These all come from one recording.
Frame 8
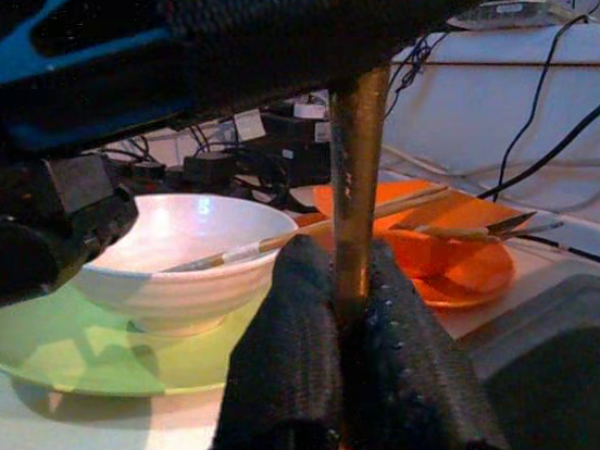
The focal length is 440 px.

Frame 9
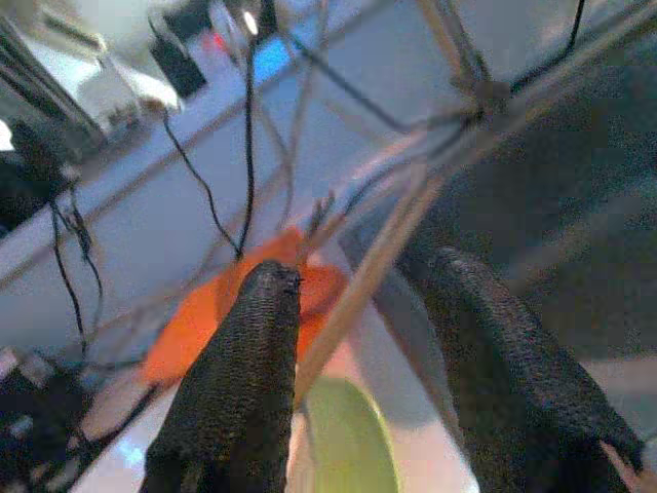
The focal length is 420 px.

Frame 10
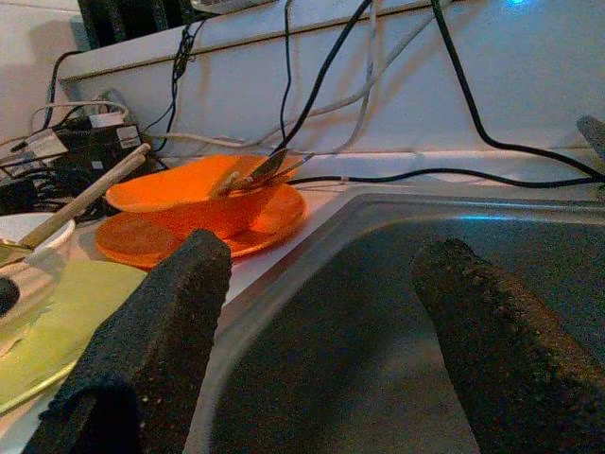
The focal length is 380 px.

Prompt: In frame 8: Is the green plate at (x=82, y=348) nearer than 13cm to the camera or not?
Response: no

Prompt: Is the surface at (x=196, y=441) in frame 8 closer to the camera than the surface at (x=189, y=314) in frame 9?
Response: yes

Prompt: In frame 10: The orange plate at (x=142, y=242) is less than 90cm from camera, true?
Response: yes

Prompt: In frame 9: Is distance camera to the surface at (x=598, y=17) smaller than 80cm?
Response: yes

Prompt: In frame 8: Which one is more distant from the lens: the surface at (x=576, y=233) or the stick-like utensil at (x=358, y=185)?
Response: the surface at (x=576, y=233)

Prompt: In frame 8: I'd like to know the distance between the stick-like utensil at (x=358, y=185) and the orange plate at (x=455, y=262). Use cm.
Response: approximately 34.3cm

